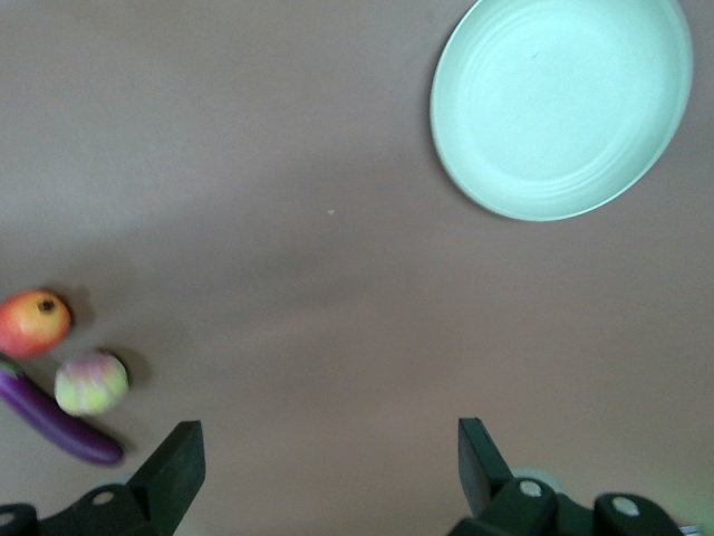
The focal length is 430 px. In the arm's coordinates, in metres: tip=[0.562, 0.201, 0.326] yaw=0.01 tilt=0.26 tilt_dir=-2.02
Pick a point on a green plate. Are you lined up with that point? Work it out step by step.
Green plate: at (561, 95)
Going straight down, the gripper lands at: (382, 220)
Gap right in the image ≈ 0.171 m
Gap up in the image ≈ 0.126 m
Image right, in the arm's axes = (cos(yaw), sin(yaw)) = (cos(0.01), sin(0.01)) = (1.000, 0.010)
Image up, in the arm's axes = (-sin(yaw), cos(yaw)) = (-0.010, 1.000)
Move = gap right × image right + gap up × image up = 0.171 × (1.000, 0.010) + 0.126 × (-0.010, 1.000) = (0.170, 0.128) m
Goal = tip + move = (0.562, 0.201) + (0.170, 0.128) = (0.732, 0.329) m
Length of the move = √(0.170² + 0.128²) = 0.213 m
Lined up (within 0.02 m)? 0.213 ≥ 0.02, so no
